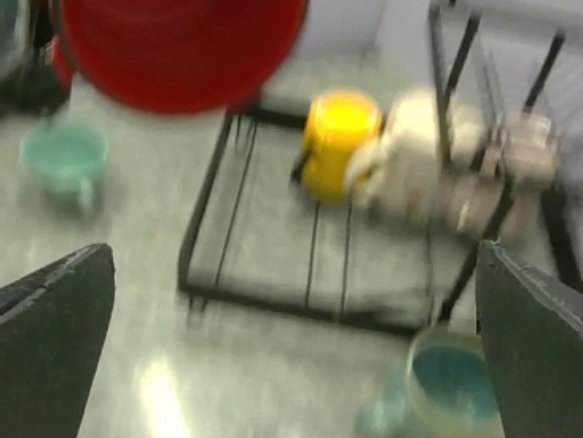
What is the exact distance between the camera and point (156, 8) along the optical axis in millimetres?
247

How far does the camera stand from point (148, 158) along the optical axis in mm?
773

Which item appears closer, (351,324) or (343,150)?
(351,324)

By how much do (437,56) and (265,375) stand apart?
331 millimetres

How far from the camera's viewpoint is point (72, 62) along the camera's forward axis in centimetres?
20.3

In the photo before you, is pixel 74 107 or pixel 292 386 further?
pixel 74 107

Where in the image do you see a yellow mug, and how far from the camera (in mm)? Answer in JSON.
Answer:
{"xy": [341, 144], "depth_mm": 672}

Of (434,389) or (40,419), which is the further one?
(434,389)

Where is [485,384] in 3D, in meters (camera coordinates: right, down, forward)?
(0.168, 0.143, 0.545)

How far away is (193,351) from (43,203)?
0.826ft

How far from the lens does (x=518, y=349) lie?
0.380 feet

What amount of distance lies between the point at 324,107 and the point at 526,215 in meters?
0.263

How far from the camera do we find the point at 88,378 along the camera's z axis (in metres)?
0.136

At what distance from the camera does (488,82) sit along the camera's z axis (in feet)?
2.492

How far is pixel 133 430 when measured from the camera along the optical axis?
1.754 ft

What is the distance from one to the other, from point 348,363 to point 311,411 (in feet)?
0.208

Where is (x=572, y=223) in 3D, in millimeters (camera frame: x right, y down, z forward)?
(333, 6, 729)

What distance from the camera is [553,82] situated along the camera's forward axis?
2.331ft
